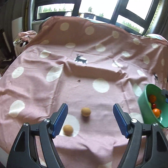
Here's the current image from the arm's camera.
Depth-wise, which is further back, the bowl at pixel (144, 111) or the point at (105, 88)?
A. the point at (105, 88)
B. the bowl at pixel (144, 111)
Answer:
A
Less than 130 mm between the lens and the point at (107, 121)?
A. Yes
B. No
Answer:
B
Give me the depth of the point at (139, 134).
A. 92 mm
B. 46 mm
C. 187 mm
D. 379 mm
Answer:
B
If I'm looking through this camera, how far away is the point at (84, 53)?
A. 276 mm
B. 431 mm
Answer:
B
